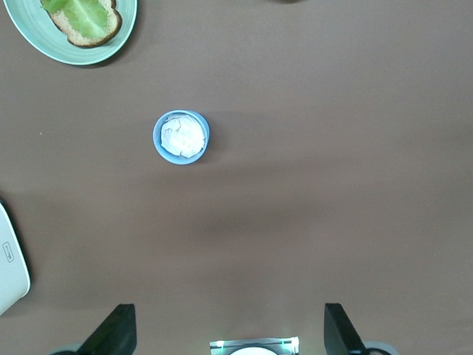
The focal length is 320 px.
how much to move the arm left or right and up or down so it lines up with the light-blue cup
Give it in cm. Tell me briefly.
11 centimeters to the left and 8 centimeters up, then it's aligned.

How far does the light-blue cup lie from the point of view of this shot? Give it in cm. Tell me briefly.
About 48 centimeters.

